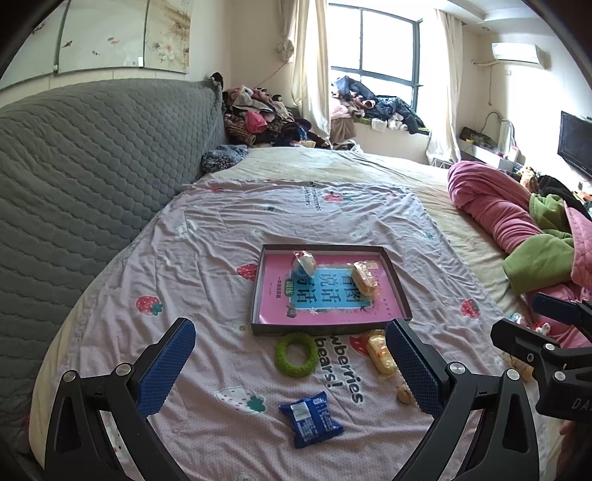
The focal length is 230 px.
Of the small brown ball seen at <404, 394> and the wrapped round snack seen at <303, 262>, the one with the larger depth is the wrapped round snack.
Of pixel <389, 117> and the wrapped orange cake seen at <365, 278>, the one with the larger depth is pixel <389, 117>.
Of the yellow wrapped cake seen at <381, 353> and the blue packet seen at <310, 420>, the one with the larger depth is the yellow wrapped cake.
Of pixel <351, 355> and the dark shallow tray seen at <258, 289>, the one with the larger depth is the dark shallow tray seen at <258, 289>.
